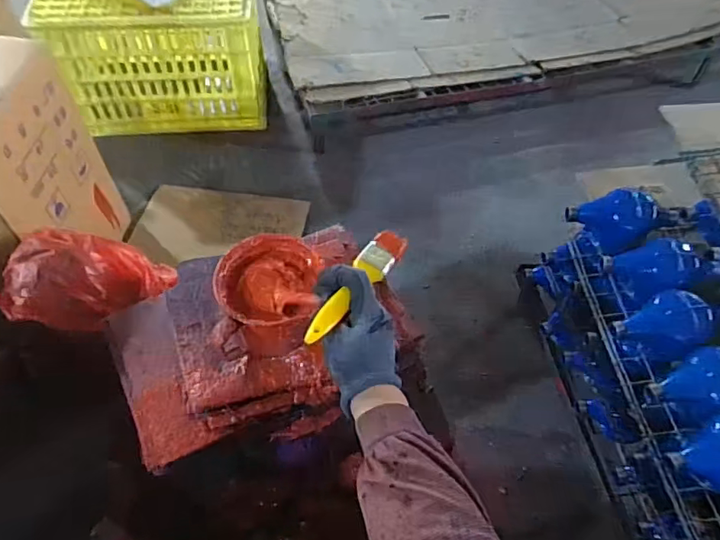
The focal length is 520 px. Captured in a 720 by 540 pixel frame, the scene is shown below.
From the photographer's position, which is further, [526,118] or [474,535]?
[526,118]

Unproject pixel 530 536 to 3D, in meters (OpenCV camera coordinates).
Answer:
(0.311, 0.486, 0.945)

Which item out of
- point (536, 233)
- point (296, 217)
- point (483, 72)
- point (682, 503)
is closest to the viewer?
point (682, 503)

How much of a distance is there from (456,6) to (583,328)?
118.8cm

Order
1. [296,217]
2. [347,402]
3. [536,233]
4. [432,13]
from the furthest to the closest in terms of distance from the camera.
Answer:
[432,13] > [296,217] > [536,233] > [347,402]

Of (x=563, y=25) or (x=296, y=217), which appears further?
(x=563, y=25)

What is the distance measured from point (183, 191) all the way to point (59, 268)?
1.697 feet

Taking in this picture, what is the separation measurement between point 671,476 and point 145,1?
137.7 centimetres

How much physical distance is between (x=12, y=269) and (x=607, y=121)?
4.384 feet

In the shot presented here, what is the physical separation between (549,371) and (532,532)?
293 mm

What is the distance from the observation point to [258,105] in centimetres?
142.7

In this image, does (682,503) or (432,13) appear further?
(432,13)

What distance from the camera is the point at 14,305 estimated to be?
86.3cm

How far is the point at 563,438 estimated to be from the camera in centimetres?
91.6

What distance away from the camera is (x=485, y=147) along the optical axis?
133.8 cm

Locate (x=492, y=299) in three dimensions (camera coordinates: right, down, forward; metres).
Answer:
(0.279, 0.062, 1.109)

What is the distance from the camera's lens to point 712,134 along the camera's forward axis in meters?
0.843

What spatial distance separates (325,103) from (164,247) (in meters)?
0.563

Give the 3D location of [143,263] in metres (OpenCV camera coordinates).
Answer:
(-0.359, -0.010, 0.867)

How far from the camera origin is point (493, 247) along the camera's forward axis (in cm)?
115.9

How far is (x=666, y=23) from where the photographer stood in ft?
4.693

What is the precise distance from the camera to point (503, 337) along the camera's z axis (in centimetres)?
106.0

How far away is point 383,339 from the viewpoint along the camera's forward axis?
20.04 inches
